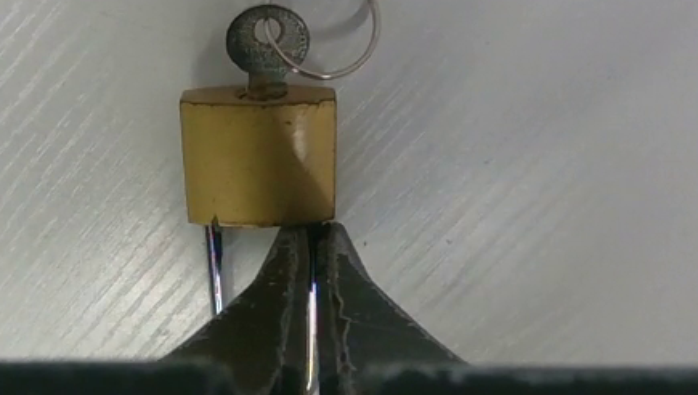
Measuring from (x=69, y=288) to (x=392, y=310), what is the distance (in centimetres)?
8.7

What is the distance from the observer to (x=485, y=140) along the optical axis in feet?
0.490

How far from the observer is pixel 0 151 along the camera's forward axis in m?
0.139

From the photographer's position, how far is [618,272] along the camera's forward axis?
0.166 metres

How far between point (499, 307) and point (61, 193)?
4.02 inches

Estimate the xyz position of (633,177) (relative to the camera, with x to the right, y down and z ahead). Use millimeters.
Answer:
(63, -5, 157)

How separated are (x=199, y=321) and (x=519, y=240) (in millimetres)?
75

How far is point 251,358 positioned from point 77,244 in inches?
3.32

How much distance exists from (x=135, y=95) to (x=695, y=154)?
122 millimetres

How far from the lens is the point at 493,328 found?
0.554 feet

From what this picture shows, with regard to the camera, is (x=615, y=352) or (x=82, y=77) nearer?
(x=82, y=77)

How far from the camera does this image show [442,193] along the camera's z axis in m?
0.153

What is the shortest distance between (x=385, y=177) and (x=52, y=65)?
0.072 meters

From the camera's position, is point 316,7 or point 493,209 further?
point 493,209

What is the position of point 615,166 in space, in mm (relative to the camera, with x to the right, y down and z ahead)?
(59, -7, 155)

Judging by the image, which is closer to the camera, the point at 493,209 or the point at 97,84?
the point at 97,84

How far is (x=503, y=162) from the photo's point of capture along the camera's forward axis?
152 millimetres

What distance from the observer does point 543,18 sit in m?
0.140

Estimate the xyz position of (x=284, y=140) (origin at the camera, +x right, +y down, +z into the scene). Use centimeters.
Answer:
(-1.2, -1.1, 13.0)

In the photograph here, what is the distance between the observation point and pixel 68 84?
13.5 cm

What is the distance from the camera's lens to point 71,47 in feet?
0.433
